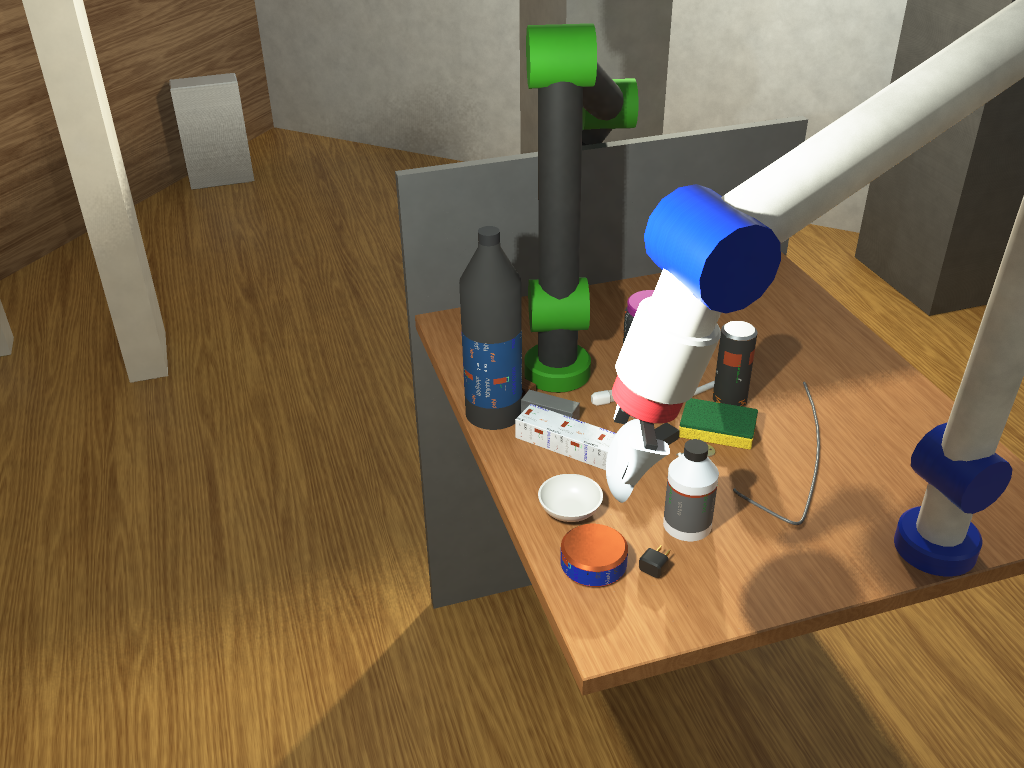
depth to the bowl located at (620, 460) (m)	0.94
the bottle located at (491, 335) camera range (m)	1.43
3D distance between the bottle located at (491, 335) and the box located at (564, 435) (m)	0.18
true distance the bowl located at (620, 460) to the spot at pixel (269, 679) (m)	1.40
